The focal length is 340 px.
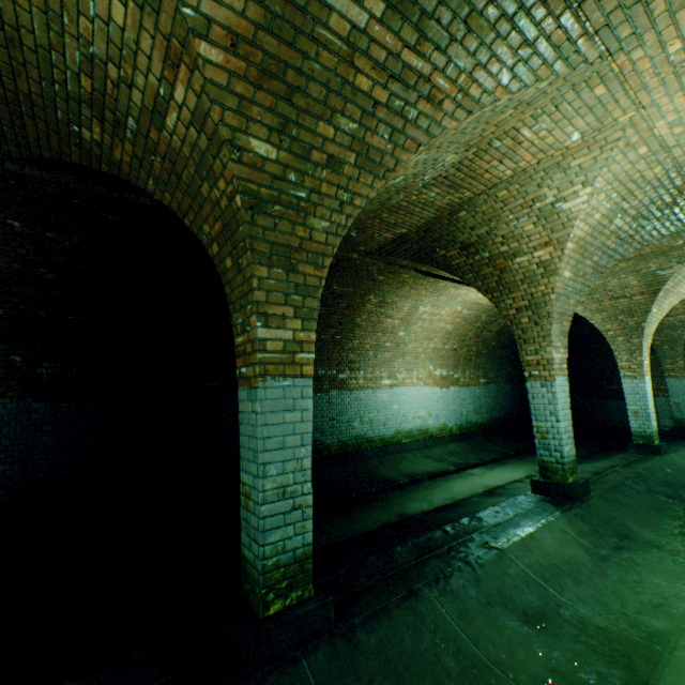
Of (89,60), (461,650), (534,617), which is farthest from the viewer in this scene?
(534,617)

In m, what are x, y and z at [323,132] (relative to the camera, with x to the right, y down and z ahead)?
(-0.14, -1.55, 2.52)

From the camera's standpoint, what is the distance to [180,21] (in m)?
1.89

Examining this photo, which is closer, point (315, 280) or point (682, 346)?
point (315, 280)

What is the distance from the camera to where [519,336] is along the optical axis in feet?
19.4

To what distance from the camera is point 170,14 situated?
1893mm

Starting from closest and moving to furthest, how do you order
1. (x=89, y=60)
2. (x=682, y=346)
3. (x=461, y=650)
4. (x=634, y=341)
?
(x=89, y=60) < (x=461, y=650) < (x=634, y=341) < (x=682, y=346)

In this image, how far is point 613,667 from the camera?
254 centimetres

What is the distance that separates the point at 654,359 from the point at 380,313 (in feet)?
33.5

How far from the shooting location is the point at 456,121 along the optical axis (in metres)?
2.92

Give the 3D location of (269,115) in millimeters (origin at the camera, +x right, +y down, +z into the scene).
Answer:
(-492, -1527, 2299)

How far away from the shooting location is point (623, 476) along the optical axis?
6.39m

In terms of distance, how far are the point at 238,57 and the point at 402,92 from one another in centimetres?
122

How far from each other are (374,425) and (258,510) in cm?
739

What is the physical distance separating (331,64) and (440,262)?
437 cm

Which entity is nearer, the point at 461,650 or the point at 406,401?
the point at 461,650

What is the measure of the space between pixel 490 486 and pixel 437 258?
533cm

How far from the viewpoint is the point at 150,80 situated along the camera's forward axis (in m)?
2.31

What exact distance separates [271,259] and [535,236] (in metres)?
4.24

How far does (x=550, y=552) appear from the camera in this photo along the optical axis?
3881 millimetres

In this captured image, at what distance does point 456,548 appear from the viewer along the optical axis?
149 inches

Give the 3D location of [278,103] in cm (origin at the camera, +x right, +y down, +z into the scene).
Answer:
(-43, -160, 229)
